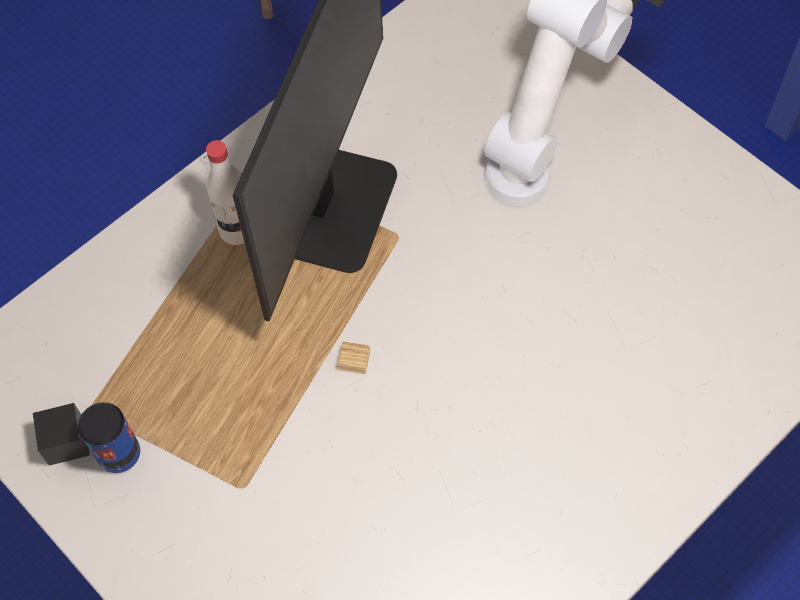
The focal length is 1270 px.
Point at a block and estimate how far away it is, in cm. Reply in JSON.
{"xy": [354, 357], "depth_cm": 194.6}
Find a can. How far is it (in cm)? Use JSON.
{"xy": [109, 437], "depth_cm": 179.0}
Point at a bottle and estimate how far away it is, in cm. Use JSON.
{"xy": [223, 192], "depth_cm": 194.2}
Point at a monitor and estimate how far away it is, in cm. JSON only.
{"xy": [309, 153], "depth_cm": 185.1}
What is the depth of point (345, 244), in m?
2.057
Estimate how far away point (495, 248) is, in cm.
206.1
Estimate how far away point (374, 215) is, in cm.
208.2
